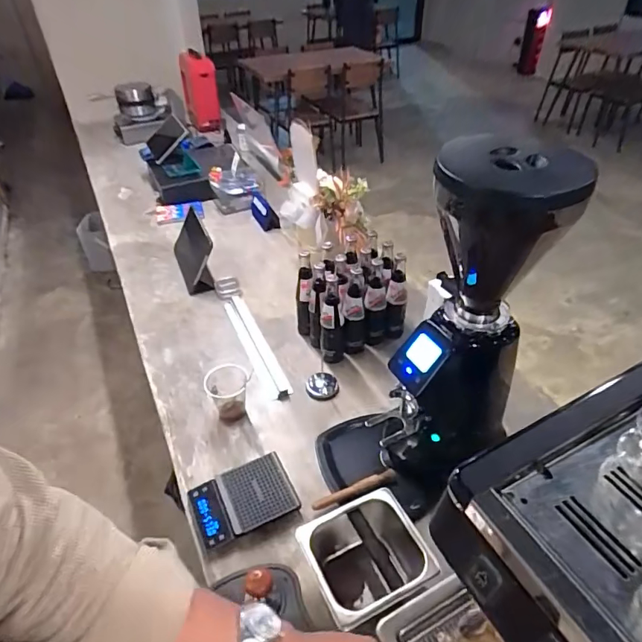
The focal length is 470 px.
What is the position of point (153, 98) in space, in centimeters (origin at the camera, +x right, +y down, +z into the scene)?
(-87.4, -116.2, 246.7)

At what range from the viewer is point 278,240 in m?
1.72

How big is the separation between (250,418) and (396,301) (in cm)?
44.9

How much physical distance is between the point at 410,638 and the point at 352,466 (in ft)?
1.36

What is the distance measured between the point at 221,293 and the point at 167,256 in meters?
0.40

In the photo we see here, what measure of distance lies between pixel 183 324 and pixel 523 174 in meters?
0.99

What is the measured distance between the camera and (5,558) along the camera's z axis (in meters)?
0.37

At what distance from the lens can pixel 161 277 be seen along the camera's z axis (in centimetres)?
155.8

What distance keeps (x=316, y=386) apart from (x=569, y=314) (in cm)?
203.9

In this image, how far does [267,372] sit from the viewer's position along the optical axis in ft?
3.79

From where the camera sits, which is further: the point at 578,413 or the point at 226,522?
the point at 226,522

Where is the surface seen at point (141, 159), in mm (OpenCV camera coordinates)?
(-771, -697, 2031)

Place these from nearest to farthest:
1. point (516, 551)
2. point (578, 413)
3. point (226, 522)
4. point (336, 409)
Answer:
point (516, 551)
point (578, 413)
point (226, 522)
point (336, 409)

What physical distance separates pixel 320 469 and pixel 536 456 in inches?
25.66

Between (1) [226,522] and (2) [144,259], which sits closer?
(1) [226,522]

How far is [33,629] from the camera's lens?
37.2 centimetres

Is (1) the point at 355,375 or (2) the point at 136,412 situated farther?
(2) the point at 136,412

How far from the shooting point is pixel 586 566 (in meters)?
0.32

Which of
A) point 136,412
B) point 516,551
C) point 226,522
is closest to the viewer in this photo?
point 516,551

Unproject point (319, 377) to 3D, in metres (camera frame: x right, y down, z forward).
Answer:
(-0.003, 0.136, 1.138)

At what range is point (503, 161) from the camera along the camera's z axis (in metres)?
0.64

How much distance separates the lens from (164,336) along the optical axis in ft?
4.23

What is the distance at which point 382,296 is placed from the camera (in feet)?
3.77
